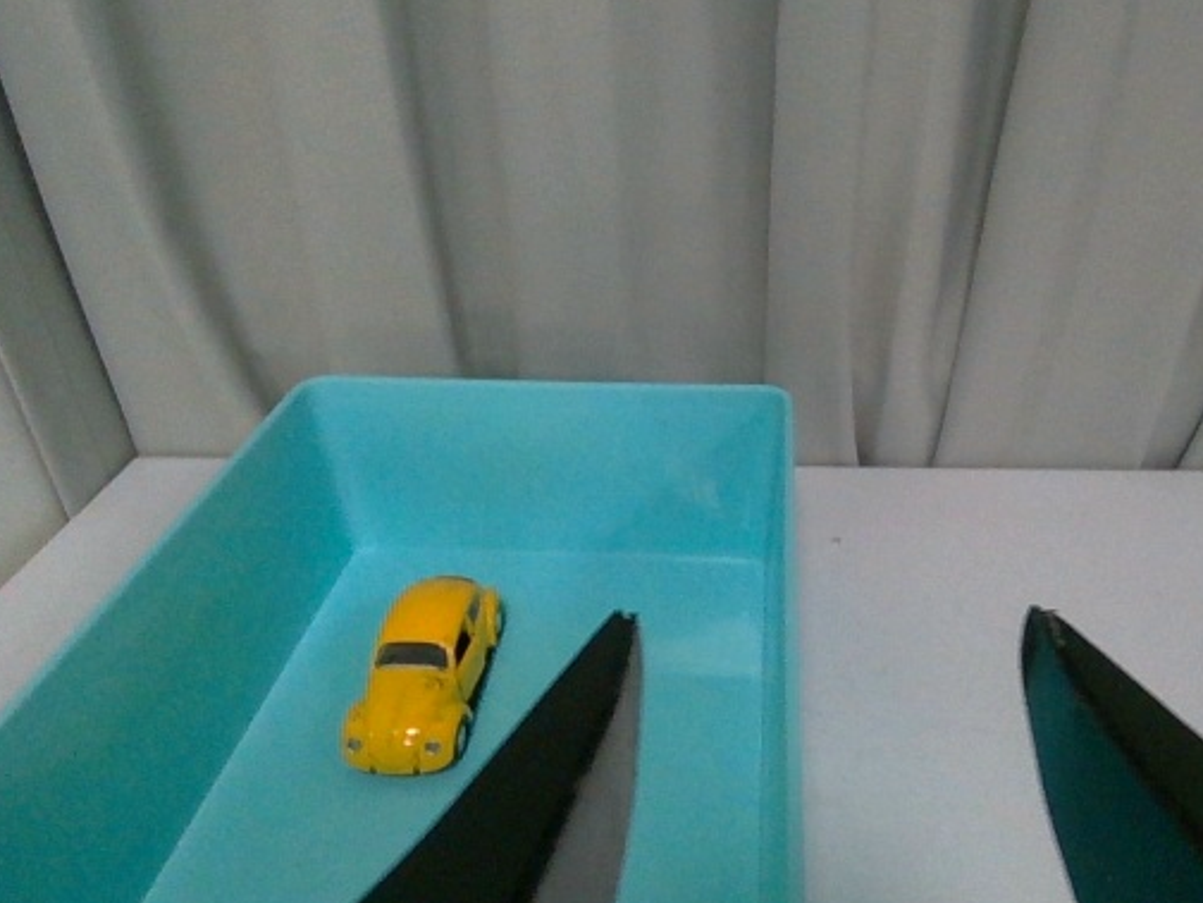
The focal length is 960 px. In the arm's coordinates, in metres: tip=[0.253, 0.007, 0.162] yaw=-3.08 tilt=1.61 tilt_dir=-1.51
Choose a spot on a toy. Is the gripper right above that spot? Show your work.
Toy: pixel (423, 672)
Spot straight below the gripper: below the image
Offset right in the image: about -0.132 m
Offset up in the image: about 0.220 m
Image right, in the arm's axes = (cos(yaw), sin(yaw)) = (cos(-3.08), sin(-3.08)) = (-0.998, -0.062)
Image up, in the arm's axes = (-sin(yaw), cos(yaw)) = (0.062, -0.998)
Move = offset right * image right + offset up * image up = -0.132 * (-0.998, -0.062) + 0.220 * (0.062, -0.998) = (0.145, -0.211) m
Goal = tip + move = (0.253, 0.007) + (0.145, -0.211) = (0.398, -0.204) m
Length of the move = sqrt(0.145^2 + (-0.211)^2) = 0.256 m
Lined up (within 0.02 m)? 0.256 >= 0.02, so no
